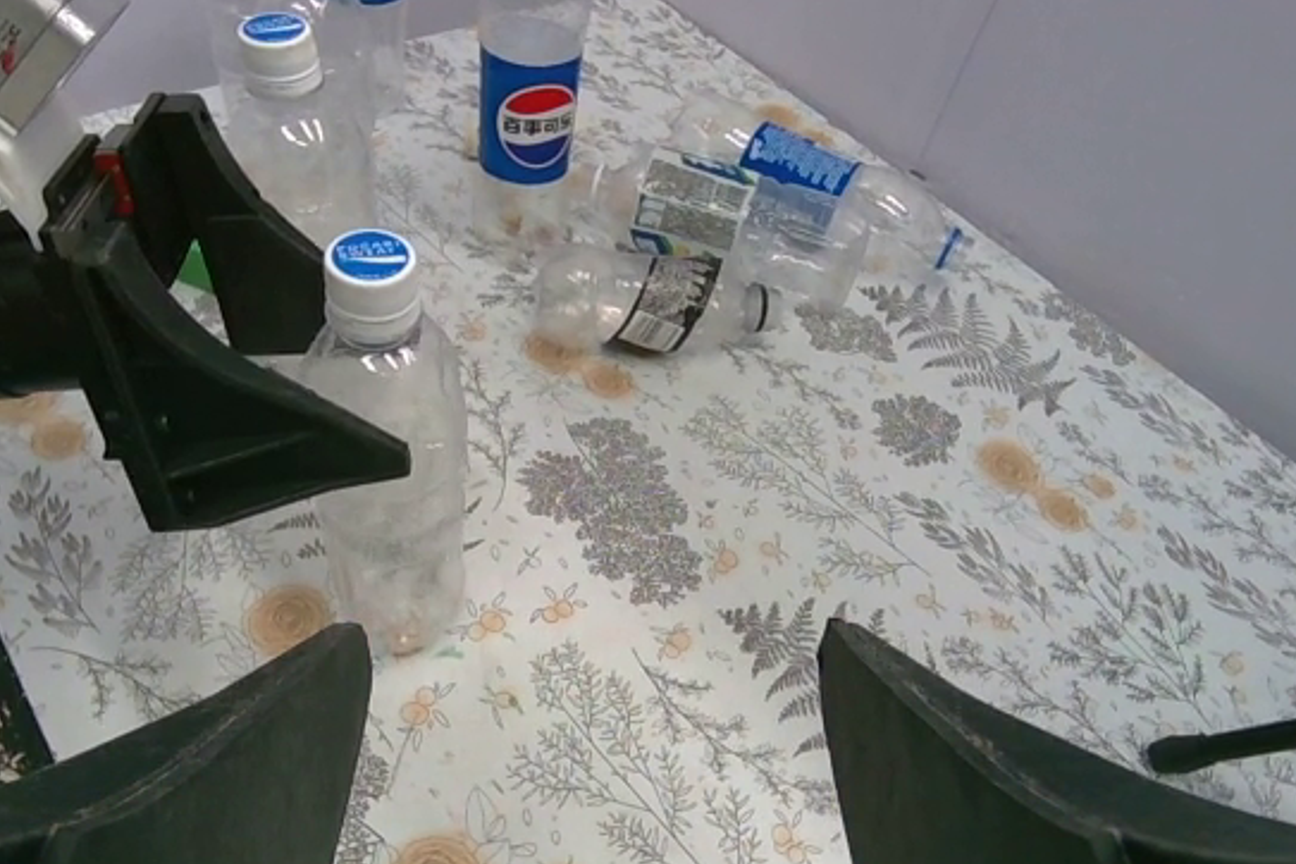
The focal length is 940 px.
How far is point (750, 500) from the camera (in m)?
0.534
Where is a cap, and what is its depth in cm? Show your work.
Location: (280, 58)
Edge pixels: (273, 13), (286, 96)
Apparent span = sqrt((286 - 273)^2 + (96 - 13)^2) = 84 px
Real span: about 3.3 cm
Distance from the camera = focal length * real span / apparent span = 940 * 3.3 / 84 = 36.9 cm
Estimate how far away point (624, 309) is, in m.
0.555
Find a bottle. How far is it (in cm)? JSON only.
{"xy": [380, 359], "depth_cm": 31.6}
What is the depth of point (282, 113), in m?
0.395
